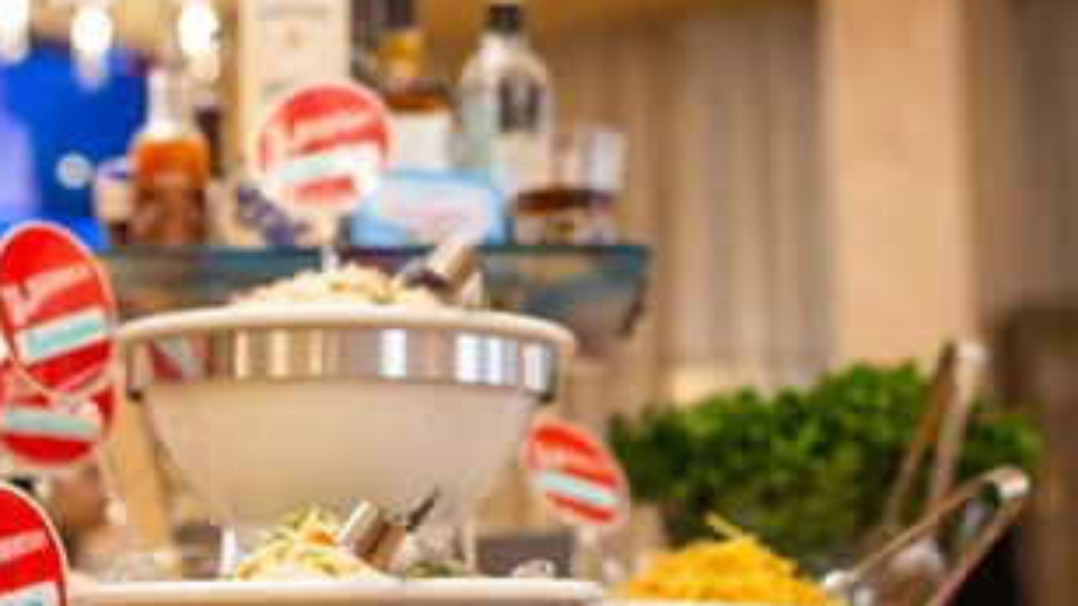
depth from camera for the shredded cheese in bowl
(Unit: meters) Use a full sentence.
The camera's distance to the shredded cheese in bowl comes out to 1.84 meters.
Depth check: which is nearer the camera, the spot at pixel 845,439 or the spot at pixel 257,390? Use a full sentence.
Between the spot at pixel 845,439 and the spot at pixel 257,390, the one that comes first in depth is the spot at pixel 257,390.
closest to cam between the spot at pixel 355,159 and the spot at pixel 838,457? Use a full sentence.
Depth-wise, of the spot at pixel 355,159 and the spot at pixel 838,457, the nearer is the spot at pixel 355,159.
Does the glass bottle at 505,99 fall at a range of less than 5 meters from the camera?
yep
